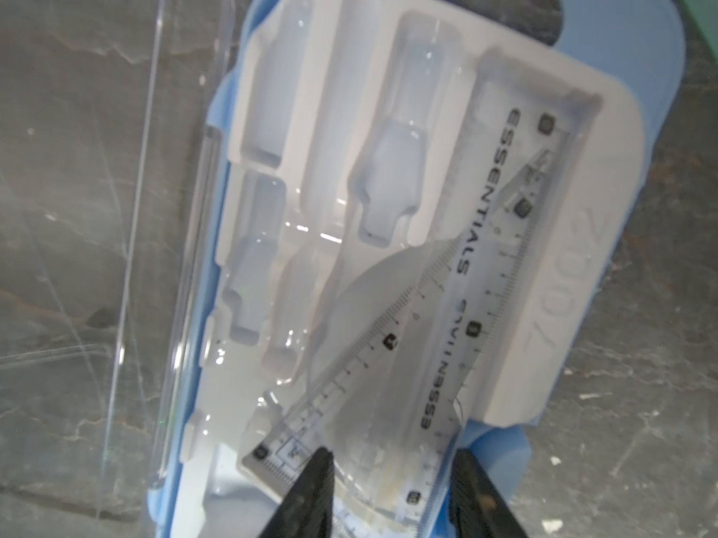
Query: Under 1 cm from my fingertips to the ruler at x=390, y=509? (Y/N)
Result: N
